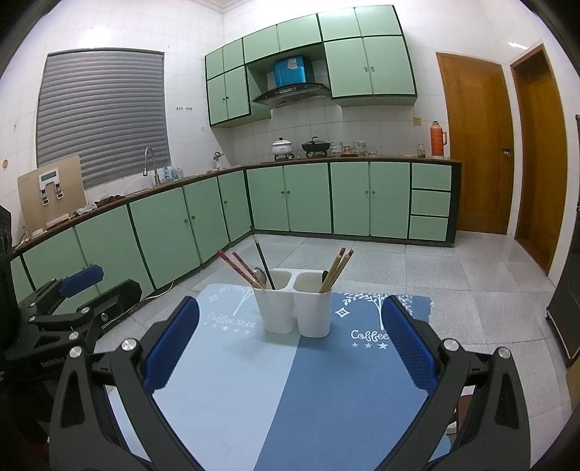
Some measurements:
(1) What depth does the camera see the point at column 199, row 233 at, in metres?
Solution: 1.78 metres.
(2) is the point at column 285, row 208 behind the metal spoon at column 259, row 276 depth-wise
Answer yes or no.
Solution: Yes.
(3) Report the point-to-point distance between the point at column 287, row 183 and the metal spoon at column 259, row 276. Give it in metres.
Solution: 1.82 metres.
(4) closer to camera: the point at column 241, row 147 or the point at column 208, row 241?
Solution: The point at column 208, row 241.
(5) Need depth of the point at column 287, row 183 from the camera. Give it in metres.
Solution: 2.15 metres.
